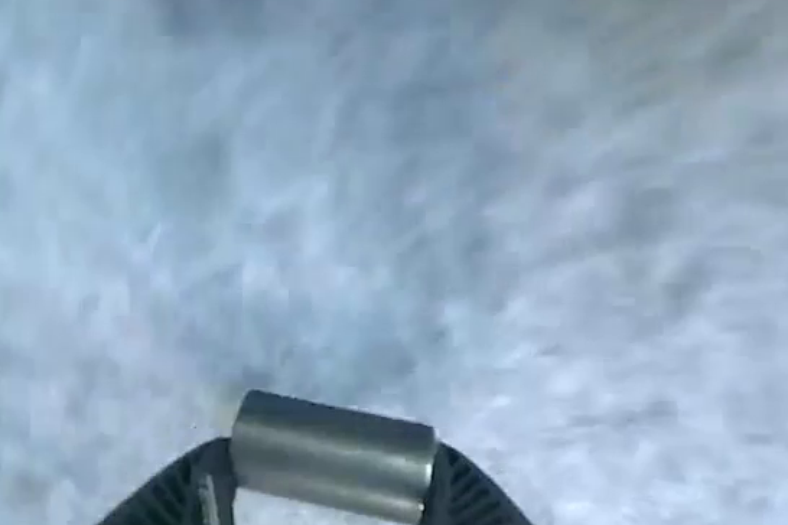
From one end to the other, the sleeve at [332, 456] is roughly 3.6 cm.
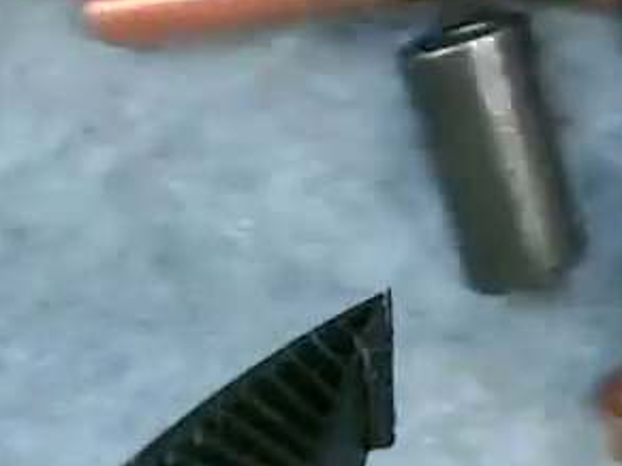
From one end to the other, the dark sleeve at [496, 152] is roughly 3.6 cm.
